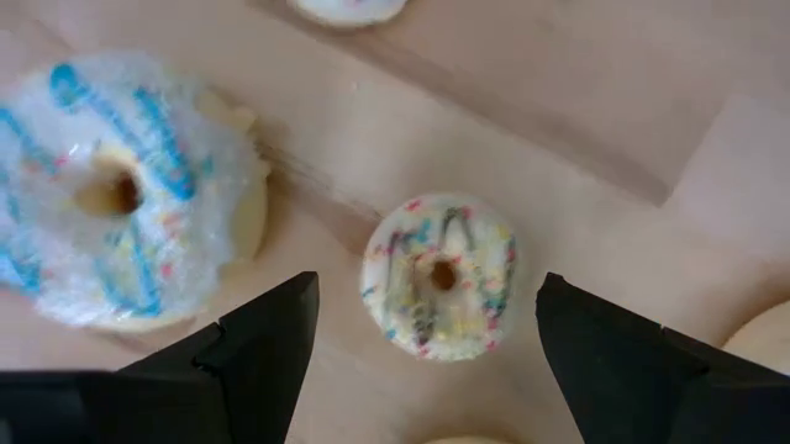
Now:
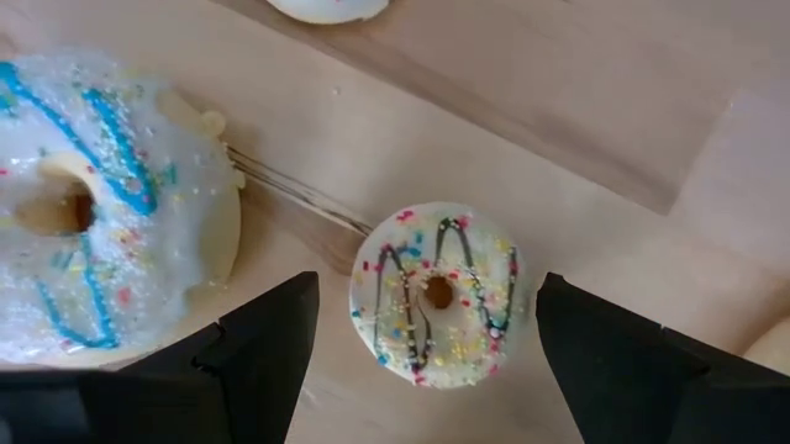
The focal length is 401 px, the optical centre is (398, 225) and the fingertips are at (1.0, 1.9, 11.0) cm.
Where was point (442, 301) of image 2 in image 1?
[446, 283]
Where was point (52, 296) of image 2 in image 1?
[106, 269]
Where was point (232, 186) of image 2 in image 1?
[259, 176]
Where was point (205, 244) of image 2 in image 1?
[236, 228]
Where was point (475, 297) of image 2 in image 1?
[476, 280]
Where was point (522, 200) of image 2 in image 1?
[524, 190]
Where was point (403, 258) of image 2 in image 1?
[411, 243]
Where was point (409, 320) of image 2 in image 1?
[416, 298]
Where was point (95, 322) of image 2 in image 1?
[143, 293]
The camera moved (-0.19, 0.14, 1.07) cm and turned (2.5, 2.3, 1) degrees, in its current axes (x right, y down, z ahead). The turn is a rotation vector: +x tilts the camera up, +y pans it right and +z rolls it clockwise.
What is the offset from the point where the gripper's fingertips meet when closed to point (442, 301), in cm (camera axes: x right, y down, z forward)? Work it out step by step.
In image 1: (446, 283)
Lens distortion: small
Corrected for the turn = (446, 283) rotated by (-2.5, -2.3, -1) degrees = (431, 300)
Parallax in x = 431 - 442 = -11 px
Pixels from centre = 431 - 398 = 33 px
Depth = (focal length * move right - pixels from centre * move ahead) / parallax = (401 * (-0.19) - 33 * 1.07) / (-11) = (-76.19 - 35.31) / (-11) = -111.5 / (-11) = 10.1 cm
Right of the camera = (x - centre x) * depth / focal length = (442 - 398) * 10.1 / 401 = 1.1 cm
Down from the camera = (y - centre y) * depth / focal length = (301 - 225) * 10.1 / 401 = 1.9 cm
From the fingertips = (right, down, depth) - fingertips = (1.1, 1.9, 10.1) - (1.0, 1.9, 11.0) = (0.1, 0.0, -0.9) cm
Is that point where the fingertips would close? yes
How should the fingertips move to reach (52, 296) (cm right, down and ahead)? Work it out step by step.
In image 1: (106, 269)
Lens distortion: small
Corrected for the turn = (106, 269) rotated by (-2.5, -2.3, -1) degrees = (80, 294)
Parallax in x = 80 - 52 = 28 px
Pixels from centre = 80 - 398 = -318 px
Depth = (focal length * move right - pixels from centre * move ahead) / parallax = (401 * (-0.19) - (-318) * 1.07) / 28 = (-76.19 - (-340.26)) / 28 = 264.07 / 28 = 9.4 cm
Right of the camera: about -8.3 cm
Down from the camera: about 1.7 cm
From the fingertips = (right, down, depth) - fingertips = (-8.3, 1.7, 9.4) - (1.0, 1.9, 11.0) = (-9.3, -0.2, -1.6) cm
Is that point where the fingertips would close? no
